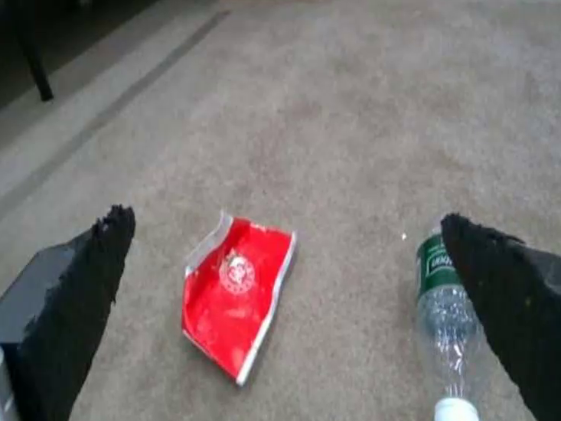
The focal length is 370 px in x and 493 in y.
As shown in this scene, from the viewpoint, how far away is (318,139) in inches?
24.65

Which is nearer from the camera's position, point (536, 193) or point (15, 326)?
point (15, 326)

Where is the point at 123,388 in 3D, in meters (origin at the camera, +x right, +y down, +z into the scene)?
(-0.159, 0.135, 0.363)

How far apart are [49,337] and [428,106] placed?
68.2cm

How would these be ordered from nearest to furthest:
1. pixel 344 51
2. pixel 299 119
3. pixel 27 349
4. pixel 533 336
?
pixel 27 349
pixel 533 336
pixel 299 119
pixel 344 51

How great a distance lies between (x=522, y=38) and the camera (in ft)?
2.657

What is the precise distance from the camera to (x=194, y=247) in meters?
0.485

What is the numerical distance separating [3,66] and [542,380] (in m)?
1.305

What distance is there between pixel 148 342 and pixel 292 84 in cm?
50.9

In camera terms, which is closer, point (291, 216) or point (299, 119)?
point (291, 216)

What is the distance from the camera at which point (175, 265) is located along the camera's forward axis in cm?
46.6

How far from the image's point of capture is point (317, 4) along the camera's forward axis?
3.524ft

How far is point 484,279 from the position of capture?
4.12 inches

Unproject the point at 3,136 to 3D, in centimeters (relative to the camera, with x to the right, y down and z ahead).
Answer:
(-57.8, -11.6, 73.9)

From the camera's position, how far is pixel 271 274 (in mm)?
416

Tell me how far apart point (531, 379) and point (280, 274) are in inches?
13.31

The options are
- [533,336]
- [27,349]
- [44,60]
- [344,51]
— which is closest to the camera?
[27,349]

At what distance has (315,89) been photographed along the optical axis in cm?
74.5

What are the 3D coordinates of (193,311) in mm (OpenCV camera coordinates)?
(-87, 75, 364)

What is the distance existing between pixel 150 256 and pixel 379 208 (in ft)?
1.007

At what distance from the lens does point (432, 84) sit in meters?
0.715

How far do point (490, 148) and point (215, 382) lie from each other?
0.474m

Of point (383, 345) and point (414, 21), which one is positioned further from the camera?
point (414, 21)
